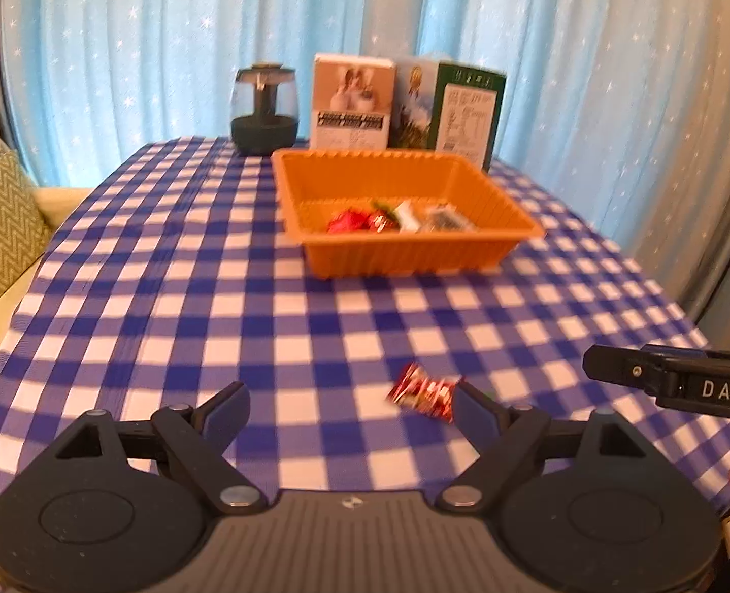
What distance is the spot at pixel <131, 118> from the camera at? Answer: The spot at pixel <131, 118> sits about 85.0cm away.
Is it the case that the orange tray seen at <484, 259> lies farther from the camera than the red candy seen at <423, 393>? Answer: Yes
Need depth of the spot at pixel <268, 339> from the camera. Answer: Around 30.0cm.
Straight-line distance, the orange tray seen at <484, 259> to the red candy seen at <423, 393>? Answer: About 20.5cm, straight-line.
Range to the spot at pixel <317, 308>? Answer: I'd say 33.7cm.
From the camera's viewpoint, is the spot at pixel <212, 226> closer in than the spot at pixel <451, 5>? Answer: Yes
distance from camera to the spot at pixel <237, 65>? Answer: Looks like 77.3cm.
